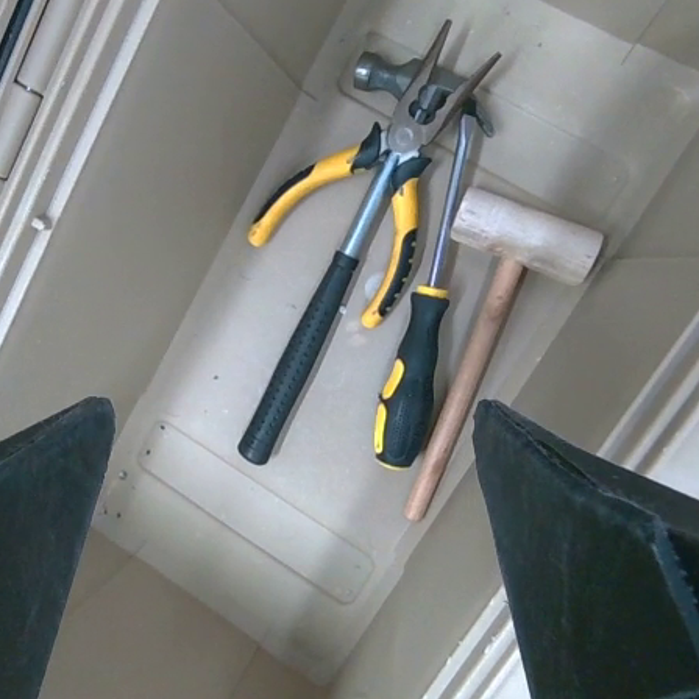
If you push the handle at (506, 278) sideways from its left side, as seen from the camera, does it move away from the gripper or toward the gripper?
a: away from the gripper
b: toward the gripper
a
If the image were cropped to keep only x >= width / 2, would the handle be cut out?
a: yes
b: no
b
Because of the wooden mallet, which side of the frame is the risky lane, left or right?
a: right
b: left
a
